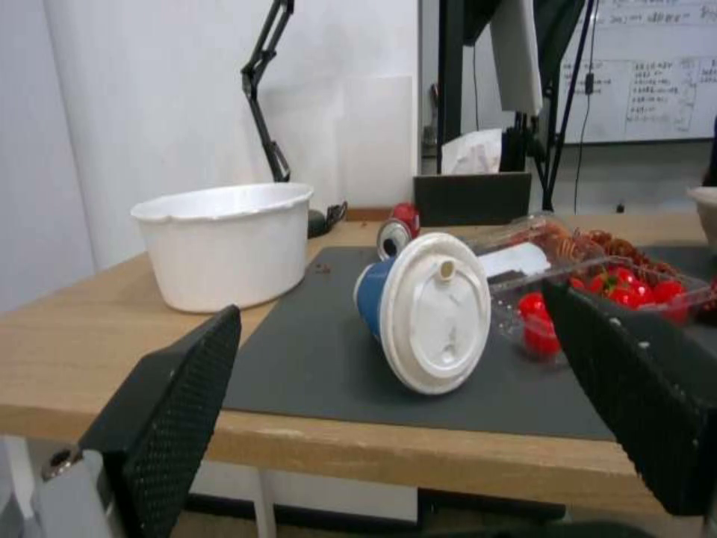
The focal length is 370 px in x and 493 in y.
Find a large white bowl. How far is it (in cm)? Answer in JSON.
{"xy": [225, 245], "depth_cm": 39.1}
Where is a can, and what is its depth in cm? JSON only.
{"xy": [422, 300], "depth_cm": 25.0}
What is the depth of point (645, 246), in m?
0.572
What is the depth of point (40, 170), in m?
0.838
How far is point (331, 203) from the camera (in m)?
0.880
